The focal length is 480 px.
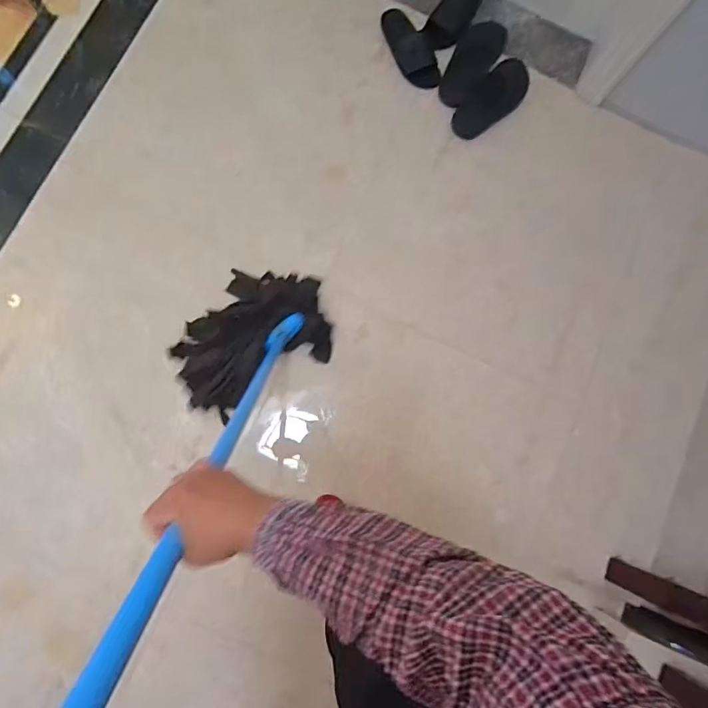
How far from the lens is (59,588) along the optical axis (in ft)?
3.482

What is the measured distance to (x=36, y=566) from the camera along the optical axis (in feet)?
3.524

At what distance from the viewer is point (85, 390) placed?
3.732 ft

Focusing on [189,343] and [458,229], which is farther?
[458,229]

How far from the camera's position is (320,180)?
1.271 metres

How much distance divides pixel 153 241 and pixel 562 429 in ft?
3.739

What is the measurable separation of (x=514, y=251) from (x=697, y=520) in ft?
3.210

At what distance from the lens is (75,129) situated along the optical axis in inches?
49.54

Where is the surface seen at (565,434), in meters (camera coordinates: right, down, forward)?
(0.533, 0.202, 1.214)

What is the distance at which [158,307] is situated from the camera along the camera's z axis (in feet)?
3.900

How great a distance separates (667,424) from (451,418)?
590mm

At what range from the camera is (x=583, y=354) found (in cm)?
124.0

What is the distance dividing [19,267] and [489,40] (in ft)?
4.641

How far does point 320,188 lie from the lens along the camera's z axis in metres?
1.266

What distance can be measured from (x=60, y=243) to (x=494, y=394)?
3.726 ft

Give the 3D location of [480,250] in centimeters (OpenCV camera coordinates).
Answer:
(34.1, -27.9, 130.1)

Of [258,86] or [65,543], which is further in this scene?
[258,86]

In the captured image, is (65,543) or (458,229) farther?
(458,229)

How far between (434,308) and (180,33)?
1006mm

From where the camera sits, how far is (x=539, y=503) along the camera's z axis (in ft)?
3.946

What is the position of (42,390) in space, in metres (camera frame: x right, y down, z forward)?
(-0.738, 0.086, 1.143)
